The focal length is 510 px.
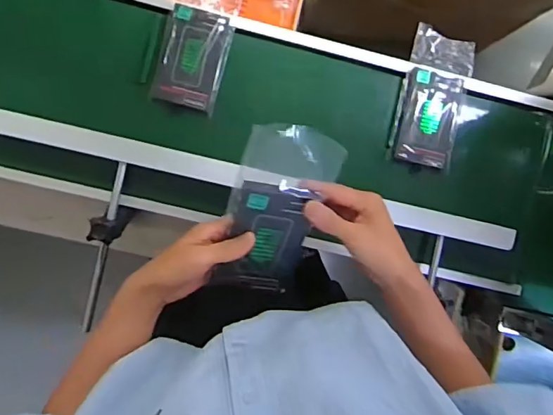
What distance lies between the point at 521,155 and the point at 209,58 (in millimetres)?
507

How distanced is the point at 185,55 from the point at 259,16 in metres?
0.17

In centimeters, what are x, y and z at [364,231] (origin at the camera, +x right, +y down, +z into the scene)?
(8.4, 2.3, 47.8)

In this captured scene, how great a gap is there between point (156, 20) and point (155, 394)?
0.51 m

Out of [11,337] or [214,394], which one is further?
[11,337]

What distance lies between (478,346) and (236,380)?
0.69 m

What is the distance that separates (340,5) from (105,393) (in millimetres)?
1146

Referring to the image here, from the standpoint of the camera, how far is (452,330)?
20.08 inches

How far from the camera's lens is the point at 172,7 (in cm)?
69.2

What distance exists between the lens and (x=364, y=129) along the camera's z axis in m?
0.73

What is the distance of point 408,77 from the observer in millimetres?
716

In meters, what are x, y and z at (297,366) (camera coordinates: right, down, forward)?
(0.018, 0.131, 0.417)

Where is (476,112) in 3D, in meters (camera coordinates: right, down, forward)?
(0.454, -0.216, 1.145)

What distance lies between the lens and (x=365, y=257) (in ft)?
1.58

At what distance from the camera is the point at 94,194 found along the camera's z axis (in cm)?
71.1

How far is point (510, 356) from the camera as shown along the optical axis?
804mm

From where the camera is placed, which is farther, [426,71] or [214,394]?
[426,71]

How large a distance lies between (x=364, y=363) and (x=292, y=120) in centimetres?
40.6

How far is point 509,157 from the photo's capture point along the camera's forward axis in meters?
0.82

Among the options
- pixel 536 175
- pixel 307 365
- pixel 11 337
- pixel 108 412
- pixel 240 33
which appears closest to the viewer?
pixel 108 412

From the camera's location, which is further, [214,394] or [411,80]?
[411,80]

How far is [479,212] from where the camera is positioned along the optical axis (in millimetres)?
919

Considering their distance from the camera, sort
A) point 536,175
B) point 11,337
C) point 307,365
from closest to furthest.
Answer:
point 307,365, point 536,175, point 11,337
